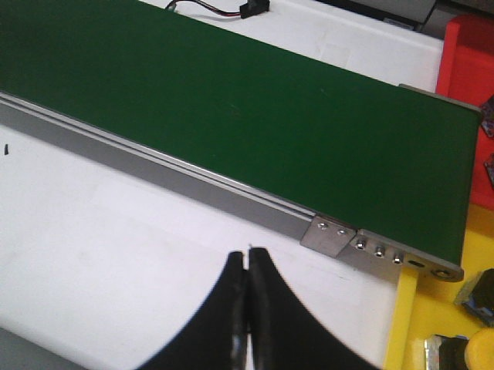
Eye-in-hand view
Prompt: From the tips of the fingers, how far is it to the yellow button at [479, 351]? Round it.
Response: Around 21cm, I'd say.

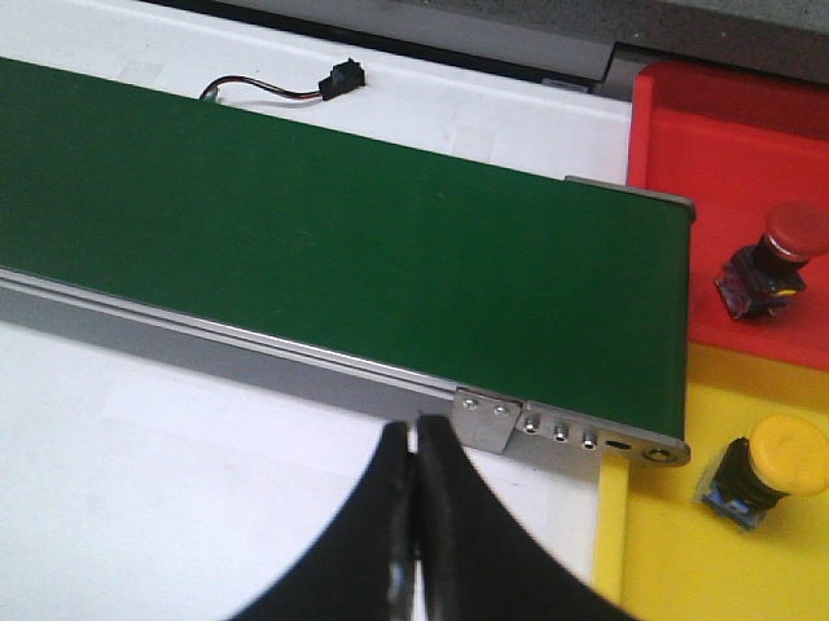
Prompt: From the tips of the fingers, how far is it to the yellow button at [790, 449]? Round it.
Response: Around 25cm, I'd say.

